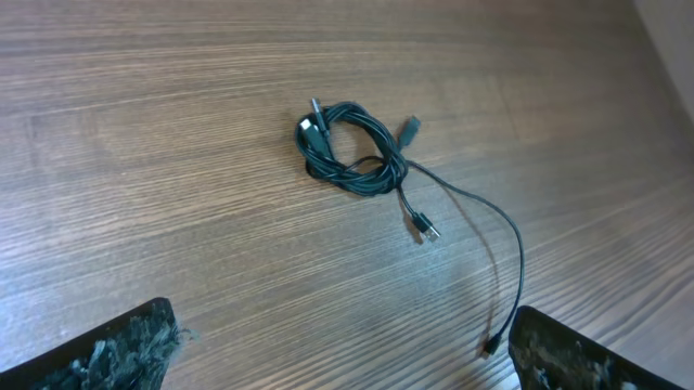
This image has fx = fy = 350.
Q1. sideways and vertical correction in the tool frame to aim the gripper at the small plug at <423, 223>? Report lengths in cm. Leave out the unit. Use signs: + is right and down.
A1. [7.2, 9.9]

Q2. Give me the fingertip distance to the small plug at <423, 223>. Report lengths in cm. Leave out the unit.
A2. 25.1

